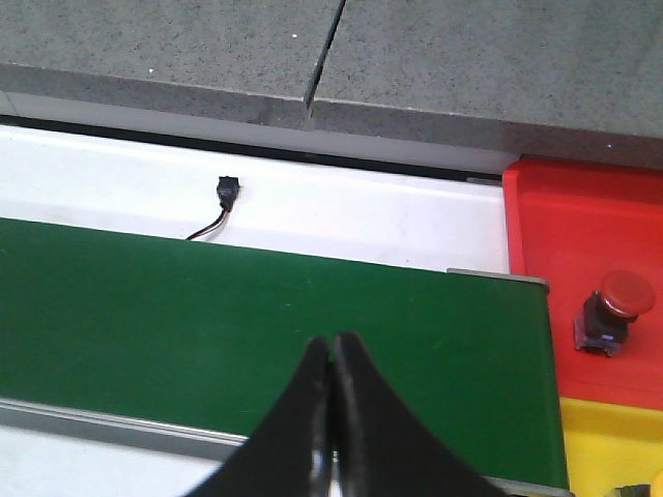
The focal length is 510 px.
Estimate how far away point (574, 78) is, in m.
0.500
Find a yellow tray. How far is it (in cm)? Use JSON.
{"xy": [613, 440], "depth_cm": 37.5}
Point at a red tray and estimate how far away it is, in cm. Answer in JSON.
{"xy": [583, 222], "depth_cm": 50.2}
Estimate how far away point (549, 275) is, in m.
0.465
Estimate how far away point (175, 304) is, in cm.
38.2
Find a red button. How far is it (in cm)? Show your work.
Position in the image: (627, 294)
Opposite edges: (610, 310), (642, 278)
Span in the image = sqrt((642 - 610)^2 + (310 - 278)^2) = 45 px
Real span: about 3.5 cm
Depth = focal length * real span / span in the image = 510 * 3.5 / 45 = 39.7 cm
